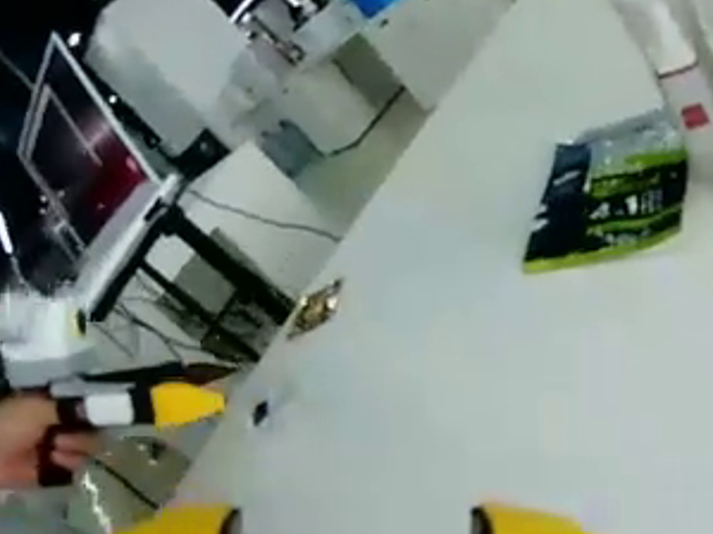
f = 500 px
Taking depth into account, the point at (559, 17) and the point at (180, 144) are 4.95 m apart.
Relative to the camera, the point at (180, 144) sits at a depth of 5.00 m.
Checking the point at (559, 17) against the point at (273, 256), the one with less depth is the point at (559, 17).
Seen from the camera, the point at (189, 394) lies at a depth of 0.34 m.
The estimated depth of the point at (89, 358) from the camera is 0.36 m.
